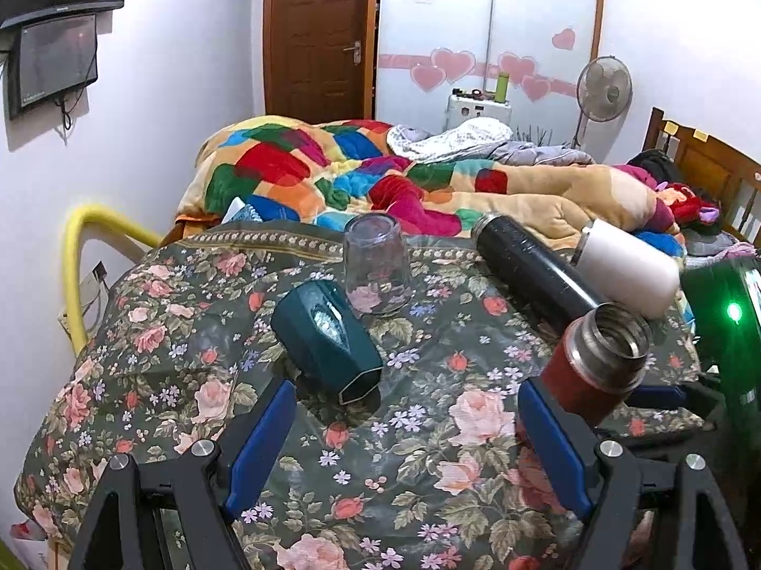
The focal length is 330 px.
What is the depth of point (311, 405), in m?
0.24
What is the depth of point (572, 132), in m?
1.89
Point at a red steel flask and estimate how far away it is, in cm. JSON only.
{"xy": [601, 365], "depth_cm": 14.8}
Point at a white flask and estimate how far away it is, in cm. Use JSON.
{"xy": [633, 265], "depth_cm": 29.9}
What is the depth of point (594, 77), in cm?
123.8
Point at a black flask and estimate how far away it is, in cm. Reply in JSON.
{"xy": [535, 270], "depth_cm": 30.8}
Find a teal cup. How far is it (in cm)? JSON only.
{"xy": [327, 340], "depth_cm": 22.6}
